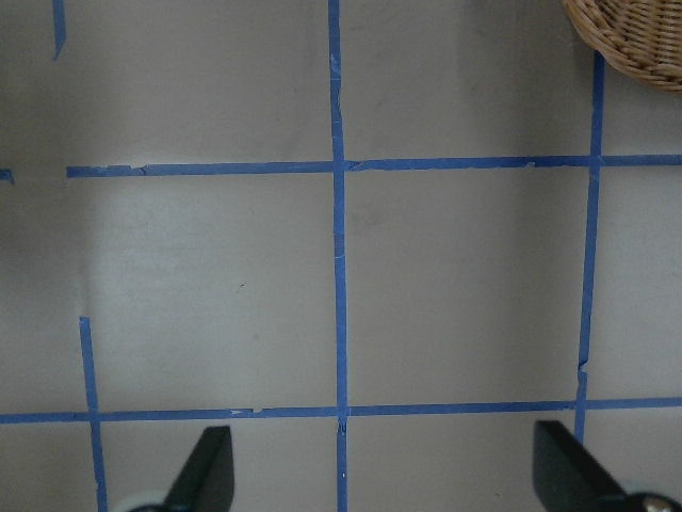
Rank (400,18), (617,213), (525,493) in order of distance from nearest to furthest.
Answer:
1. (400,18)
2. (617,213)
3. (525,493)

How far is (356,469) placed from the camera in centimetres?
49.5

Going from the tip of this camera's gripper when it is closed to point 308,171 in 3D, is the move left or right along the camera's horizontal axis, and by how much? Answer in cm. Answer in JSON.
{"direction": "left", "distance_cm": 4.3}

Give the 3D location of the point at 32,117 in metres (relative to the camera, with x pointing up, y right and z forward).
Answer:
(0.125, -0.276, 0.439)

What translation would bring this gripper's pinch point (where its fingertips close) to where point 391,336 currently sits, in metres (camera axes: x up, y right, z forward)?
(-0.018, 0.035, 0.314)

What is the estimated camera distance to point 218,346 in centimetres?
47.4

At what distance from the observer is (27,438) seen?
1.589 feet

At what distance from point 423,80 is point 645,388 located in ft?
1.21

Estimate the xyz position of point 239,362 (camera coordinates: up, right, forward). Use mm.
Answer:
(-101, -99, 477)

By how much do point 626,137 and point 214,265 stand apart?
39.5 cm

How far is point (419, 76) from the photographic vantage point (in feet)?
1.44

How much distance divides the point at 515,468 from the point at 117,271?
1.423 feet

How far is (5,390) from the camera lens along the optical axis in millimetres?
477

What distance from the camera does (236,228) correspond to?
0.46 meters

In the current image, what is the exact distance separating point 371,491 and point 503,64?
0.43m

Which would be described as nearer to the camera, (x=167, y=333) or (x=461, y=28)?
(x=461, y=28)

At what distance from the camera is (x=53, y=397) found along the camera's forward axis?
1.570ft

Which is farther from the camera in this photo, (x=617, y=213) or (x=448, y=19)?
(x=617, y=213)

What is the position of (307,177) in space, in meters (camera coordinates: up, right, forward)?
(0.073, -0.032, 0.451)

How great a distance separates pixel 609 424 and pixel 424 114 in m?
0.35

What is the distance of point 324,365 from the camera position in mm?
478

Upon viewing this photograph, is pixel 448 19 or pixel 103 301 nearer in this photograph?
pixel 448 19

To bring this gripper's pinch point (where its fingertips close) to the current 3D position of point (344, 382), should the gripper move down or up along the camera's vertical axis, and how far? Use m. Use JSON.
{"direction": "down", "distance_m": 0.063}

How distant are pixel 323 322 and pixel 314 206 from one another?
4.35 inches

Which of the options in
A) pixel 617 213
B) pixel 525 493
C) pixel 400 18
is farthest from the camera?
pixel 525 493

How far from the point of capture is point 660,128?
0.45 meters

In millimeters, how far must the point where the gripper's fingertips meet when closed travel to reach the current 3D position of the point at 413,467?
373
